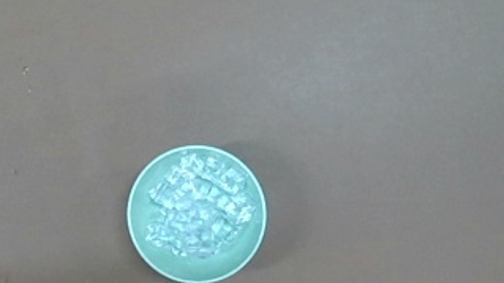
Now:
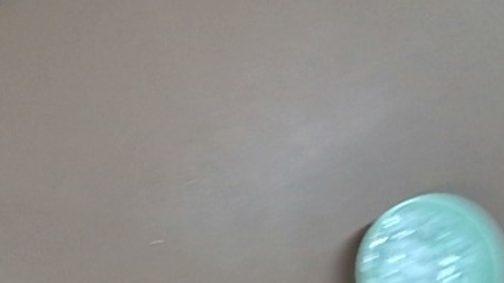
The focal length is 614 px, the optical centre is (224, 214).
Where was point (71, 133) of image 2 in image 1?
out of view
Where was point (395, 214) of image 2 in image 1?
[190, 154]
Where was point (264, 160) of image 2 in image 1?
[99, 68]
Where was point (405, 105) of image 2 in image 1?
[250, 54]
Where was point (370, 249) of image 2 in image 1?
[158, 178]
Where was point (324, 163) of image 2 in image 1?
[153, 88]
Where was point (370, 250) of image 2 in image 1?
[157, 180]
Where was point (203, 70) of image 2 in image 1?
out of view
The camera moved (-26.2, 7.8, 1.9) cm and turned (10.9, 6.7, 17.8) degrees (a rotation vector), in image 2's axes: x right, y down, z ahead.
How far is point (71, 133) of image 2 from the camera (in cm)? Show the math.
Same point in image 1: out of view, so can't triangulate
Estimated depth ≈ 59.1 cm
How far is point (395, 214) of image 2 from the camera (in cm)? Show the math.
Same point in image 1: (190, 154)
Lens distortion: small
Without the rotation = (190, 154) rotated by (-10.9, -6.7, -17.8) degrees = (119, 294)
Disparity in x = 119 - 395 = -276 px
Pixels from centre = 119 - 224 = -105 px
Depth = (focal length * move right - pixels from centre * move ahead) / disparity = (614 * (-26.2) - (-105) * 1.9) / (-276) = (-16086.8 - (-199.5)) / (-276) = -15887.3 / (-276) = 57.6 cm
